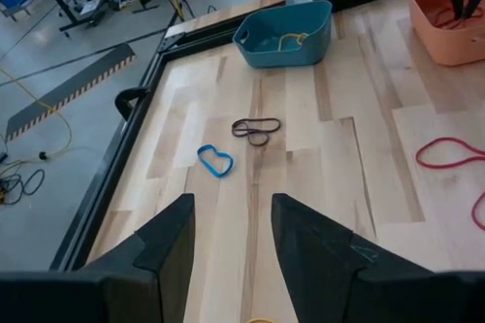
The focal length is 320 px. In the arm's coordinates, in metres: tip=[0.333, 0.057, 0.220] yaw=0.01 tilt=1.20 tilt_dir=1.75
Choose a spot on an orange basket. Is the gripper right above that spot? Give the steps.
Orange basket: at (479, 40)
Going straight down, the gripper lands: below the picture
Offset right in the picture ≈ 0.256 m
Offset up in the picture ≈ 0.282 m
Picture right, in the arm's axes = (cos(yaw), sin(yaw)) = (cos(0.01), sin(0.01)) = (1.000, 0.010)
Picture up, in the arm's axes = (-sin(yaw), cos(yaw)) = (-0.010, 1.000)
Move = offset right × picture right + offset up × picture up = 0.256 × (1.000, 0.010) + 0.282 × (-0.010, 1.000) = (0.253, 0.285) m
New position = tip + move = (0.333, 0.057) + (0.253, 0.285) = (0.586, 0.342) m
Distance to move = √(0.253² + 0.285²) = 0.381 m
Lined up (within 0.02 m)? 0.381 ≥ 0.02, so no
